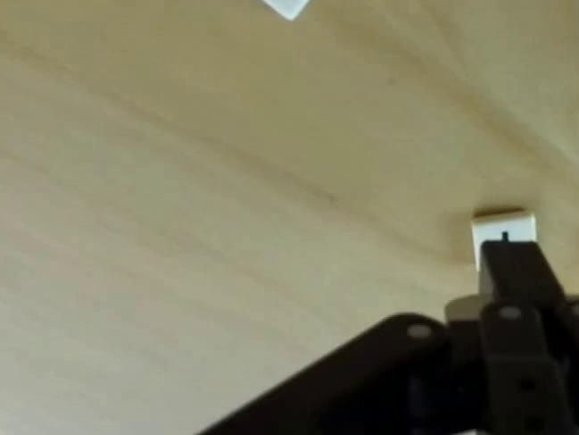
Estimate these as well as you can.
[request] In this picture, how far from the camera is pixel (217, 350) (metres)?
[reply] Approximately 0.234 m.
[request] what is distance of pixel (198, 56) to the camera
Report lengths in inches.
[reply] Approximately 6.9 in.
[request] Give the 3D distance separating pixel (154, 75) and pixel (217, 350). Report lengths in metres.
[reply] Approximately 0.100 m.
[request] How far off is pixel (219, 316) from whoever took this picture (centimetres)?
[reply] Approximately 22.5 cm.
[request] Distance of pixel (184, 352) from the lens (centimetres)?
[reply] Approximately 23.6 cm.
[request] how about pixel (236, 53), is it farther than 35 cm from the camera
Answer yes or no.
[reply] No.
